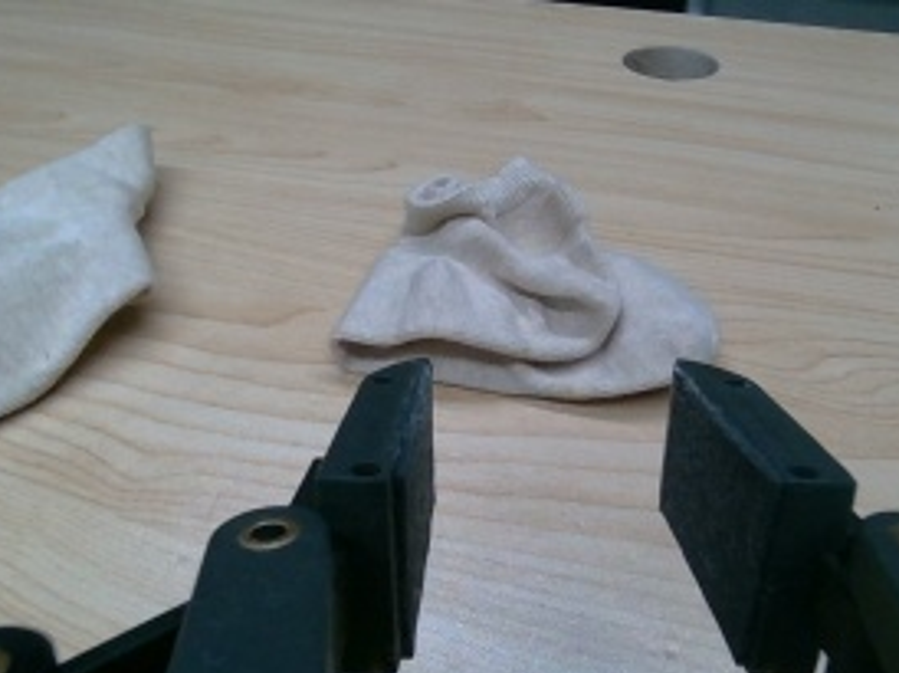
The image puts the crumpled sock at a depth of 7.8 inches.
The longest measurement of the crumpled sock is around 3.7 inches.
